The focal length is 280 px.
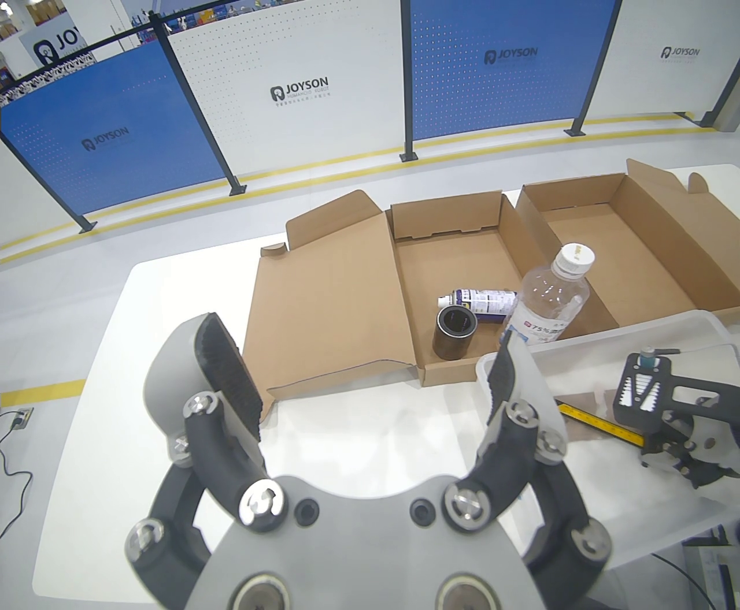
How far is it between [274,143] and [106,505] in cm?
243.2

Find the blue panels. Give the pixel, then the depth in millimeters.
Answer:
[103, 145], 1916 millimeters

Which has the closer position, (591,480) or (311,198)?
(591,480)

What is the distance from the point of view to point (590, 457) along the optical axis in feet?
1.02

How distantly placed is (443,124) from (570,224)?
2124mm

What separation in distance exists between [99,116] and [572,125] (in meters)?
3.69

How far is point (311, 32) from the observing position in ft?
5.25

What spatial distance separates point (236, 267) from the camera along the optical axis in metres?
0.57

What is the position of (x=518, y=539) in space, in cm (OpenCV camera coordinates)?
(16.3, 23.8, 28.0)

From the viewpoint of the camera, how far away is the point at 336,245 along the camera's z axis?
508 mm

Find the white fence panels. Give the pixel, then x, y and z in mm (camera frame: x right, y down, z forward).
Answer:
[299, 91], at (-457, -1565, 1856)

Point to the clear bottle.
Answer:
(547, 305)

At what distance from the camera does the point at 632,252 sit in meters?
0.47

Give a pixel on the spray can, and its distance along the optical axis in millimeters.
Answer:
[479,301], 400 millimeters

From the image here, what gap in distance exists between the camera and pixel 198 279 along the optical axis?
0.56m

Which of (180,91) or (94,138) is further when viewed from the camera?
(94,138)

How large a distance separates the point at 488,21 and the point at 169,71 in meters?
2.06

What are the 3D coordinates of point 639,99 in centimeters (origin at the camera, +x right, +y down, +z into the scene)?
(234.8, -187.1, 208.5)

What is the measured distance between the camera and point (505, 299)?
39.4 cm

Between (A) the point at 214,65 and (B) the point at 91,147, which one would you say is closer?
(A) the point at 214,65

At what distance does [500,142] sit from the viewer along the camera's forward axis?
2205mm
